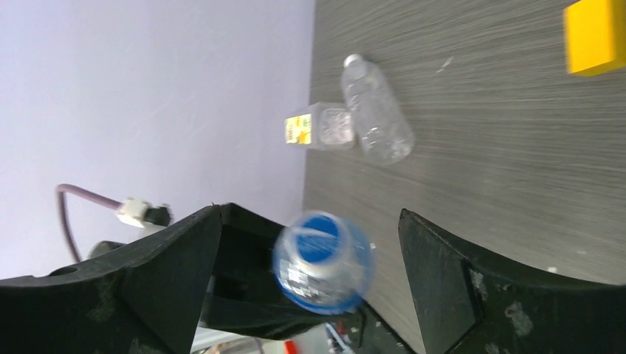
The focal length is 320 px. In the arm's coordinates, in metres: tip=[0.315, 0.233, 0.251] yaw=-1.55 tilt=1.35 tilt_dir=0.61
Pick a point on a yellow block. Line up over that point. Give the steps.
Yellow block: pixel (594, 18)
Where the gripper would land: (598, 210)
Error right in the picture ~ 0.018 m
Error up in the picture ~ 0.133 m
Picture right, in the arm's axes = (cos(yaw), sin(yaw)) = (cos(-1.55), sin(-1.55)) = (0.021, -1.000)
Picture up, in the arm's axes = (-sin(yaw), cos(yaw)) = (1.000, 0.021)
Move = error right * picture right + error up * picture up = 0.018 * (0.021, -1.000) + 0.133 * (1.000, 0.021) = (0.133, -0.015) m
Target = tip + move = (0.315, 0.233) + (0.133, -0.015) = (0.448, 0.218) m
Distance to move = sqrt(0.133**2 + (-0.015)**2) = 0.134 m
Lined up before the move (within 0.02 m)? 0.134 >= 0.02, so no
